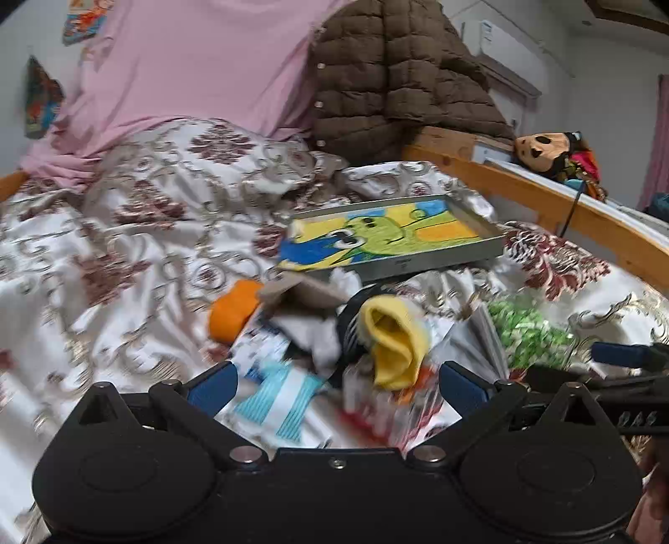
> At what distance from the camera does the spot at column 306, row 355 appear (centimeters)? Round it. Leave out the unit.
34
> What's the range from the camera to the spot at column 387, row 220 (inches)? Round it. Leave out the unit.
25
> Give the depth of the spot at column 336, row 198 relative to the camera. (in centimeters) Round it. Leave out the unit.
79
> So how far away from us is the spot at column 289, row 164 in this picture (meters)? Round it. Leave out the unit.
0.72
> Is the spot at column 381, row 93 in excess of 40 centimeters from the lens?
yes
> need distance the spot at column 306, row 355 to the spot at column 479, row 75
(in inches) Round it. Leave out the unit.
43
